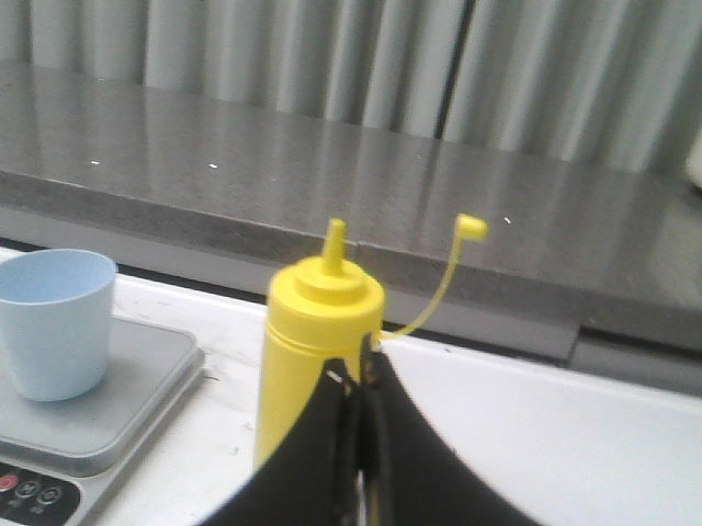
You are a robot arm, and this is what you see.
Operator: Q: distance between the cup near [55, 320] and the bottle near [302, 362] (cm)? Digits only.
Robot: 15.1
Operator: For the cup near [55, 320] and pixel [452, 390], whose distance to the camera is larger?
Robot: pixel [452, 390]
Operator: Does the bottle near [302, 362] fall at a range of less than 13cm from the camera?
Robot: no
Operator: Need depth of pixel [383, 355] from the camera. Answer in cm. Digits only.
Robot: 11.5
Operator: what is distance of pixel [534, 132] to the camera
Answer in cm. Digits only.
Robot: 105.2
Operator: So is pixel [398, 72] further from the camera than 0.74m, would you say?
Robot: yes
